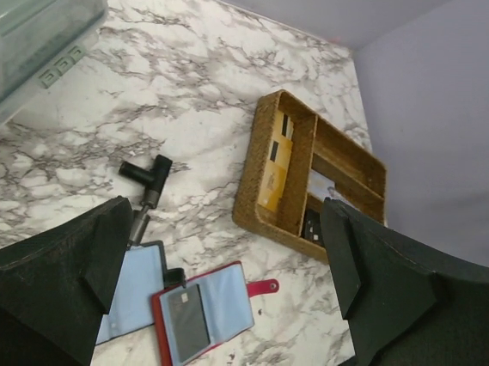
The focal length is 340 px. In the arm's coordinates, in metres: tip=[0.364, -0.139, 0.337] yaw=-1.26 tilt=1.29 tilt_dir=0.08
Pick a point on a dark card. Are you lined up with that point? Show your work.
Dark card: pixel (187, 314)
Spot straight below the gripper: (65, 251)
Error right in the picture: about 0.162 m
Error up in the picture: about -0.075 m
Picture right, in the arm's axes = (cos(yaw), sin(yaw)) = (cos(-1.26), sin(-1.26)) = (0.306, -0.952)
Picture up, in the arm's axes = (-sin(yaw), cos(yaw)) = (0.952, 0.306)
Move = error right * picture right + error up * picture up = 0.162 * (0.306, -0.952) + (-0.075) * (0.952, 0.306) = (-0.022, -0.177) m
Goal = tip + move = (0.364, -0.139) + (-0.022, -0.177) = (0.342, -0.316) m
Distance to move = sqrt((-0.022)^2 + (-0.177)^2) = 0.178 m
Lined up (within 0.02 m)? 0.178 >= 0.02, so no
